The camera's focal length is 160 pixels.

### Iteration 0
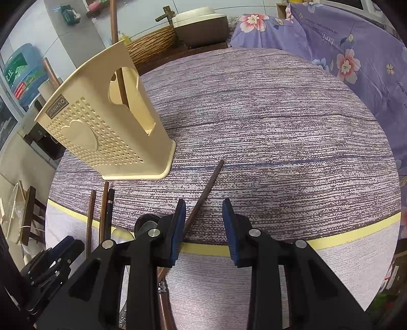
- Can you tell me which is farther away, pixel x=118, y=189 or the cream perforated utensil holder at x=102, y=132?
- My answer is pixel x=118, y=189.
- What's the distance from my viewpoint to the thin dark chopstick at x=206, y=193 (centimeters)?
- Depth: 16.3 cm.
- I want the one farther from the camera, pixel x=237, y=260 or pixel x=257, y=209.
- The more distant is pixel x=257, y=209.
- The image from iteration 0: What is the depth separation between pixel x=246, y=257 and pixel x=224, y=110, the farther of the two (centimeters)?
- Around 17.2 cm, I think.
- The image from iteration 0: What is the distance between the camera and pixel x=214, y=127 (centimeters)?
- Roughly 21.5 cm.

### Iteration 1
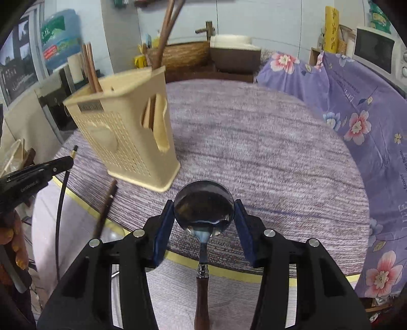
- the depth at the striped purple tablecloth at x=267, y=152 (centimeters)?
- Its depth is about 25.8 cm.
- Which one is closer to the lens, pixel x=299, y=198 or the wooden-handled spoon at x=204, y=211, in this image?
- I'd say the wooden-handled spoon at x=204, y=211.
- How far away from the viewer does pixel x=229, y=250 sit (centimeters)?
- That's 15.9 cm.
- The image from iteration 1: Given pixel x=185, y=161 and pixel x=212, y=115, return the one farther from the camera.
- My answer is pixel x=212, y=115.
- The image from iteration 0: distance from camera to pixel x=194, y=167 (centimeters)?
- I'd say 18.7 cm.

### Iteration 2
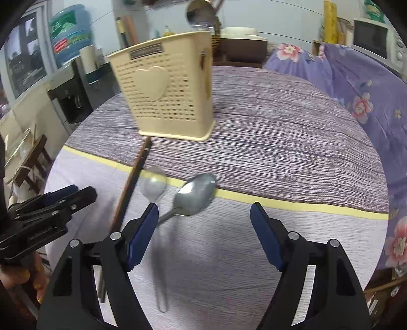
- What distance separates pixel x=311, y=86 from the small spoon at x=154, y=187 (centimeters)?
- Approximately 49.9 cm.
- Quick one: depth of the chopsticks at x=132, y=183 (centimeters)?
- Approximately 18.8 cm.

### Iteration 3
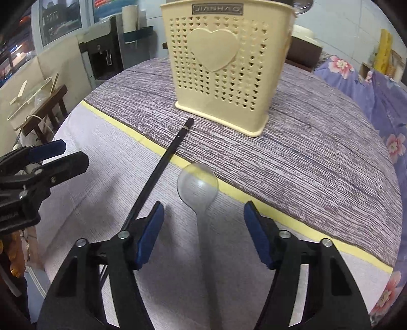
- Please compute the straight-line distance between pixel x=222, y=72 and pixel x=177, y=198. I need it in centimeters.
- approx 13.4 cm
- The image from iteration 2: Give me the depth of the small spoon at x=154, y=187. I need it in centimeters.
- About 18.3 cm.
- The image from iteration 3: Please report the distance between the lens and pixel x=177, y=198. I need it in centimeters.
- It's 13.8 cm away.
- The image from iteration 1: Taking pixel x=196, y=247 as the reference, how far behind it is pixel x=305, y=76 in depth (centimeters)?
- I'd say 34.8 cm.
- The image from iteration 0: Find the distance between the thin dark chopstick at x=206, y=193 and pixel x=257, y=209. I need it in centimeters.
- Somewhere around 5.6 cm.
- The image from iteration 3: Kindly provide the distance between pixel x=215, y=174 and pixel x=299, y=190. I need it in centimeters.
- roughly 9.1 cm
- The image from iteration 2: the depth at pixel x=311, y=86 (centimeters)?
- Maybe 35.0 cm.
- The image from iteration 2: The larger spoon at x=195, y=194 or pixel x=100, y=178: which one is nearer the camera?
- The larger spoon at x=195, y=194, it seems.
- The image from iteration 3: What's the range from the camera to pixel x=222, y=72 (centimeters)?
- I'd say 14.2 cm.
